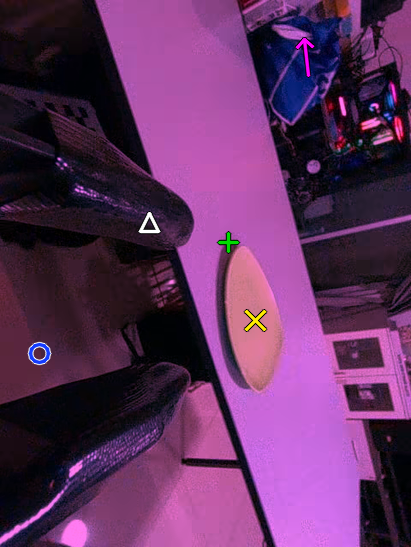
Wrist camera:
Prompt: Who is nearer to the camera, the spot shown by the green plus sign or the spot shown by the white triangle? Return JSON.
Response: {"answer": "spot shown by the white triangle"}

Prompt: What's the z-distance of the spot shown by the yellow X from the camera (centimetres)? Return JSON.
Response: {"answer_cm": 54}

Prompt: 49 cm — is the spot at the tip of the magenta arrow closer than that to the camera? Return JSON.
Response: {"answer": false}

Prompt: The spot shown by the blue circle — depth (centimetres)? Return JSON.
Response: {"answer_cm": 91}

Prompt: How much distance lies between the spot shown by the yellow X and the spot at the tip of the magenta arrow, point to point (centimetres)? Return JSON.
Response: {"answer_cm": 87}

